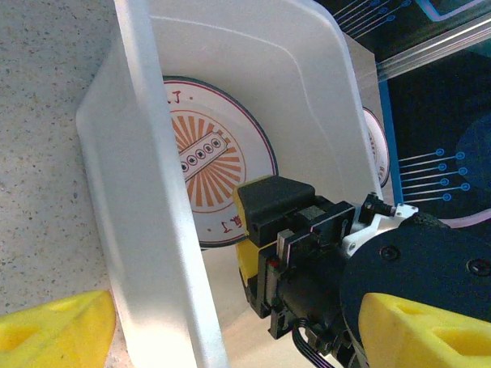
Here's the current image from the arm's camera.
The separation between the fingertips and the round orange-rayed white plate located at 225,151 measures 27 centimetres.
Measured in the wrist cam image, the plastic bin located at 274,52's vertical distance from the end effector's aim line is 6 centimetres up.
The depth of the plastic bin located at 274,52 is 32 centimetres.
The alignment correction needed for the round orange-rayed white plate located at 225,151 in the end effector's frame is 1 centimetre to the left and 4 centimetres down.
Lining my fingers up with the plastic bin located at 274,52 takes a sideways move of 4 centimetres to the right.
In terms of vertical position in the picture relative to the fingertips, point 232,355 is further down.
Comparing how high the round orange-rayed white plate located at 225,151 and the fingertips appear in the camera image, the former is higher.
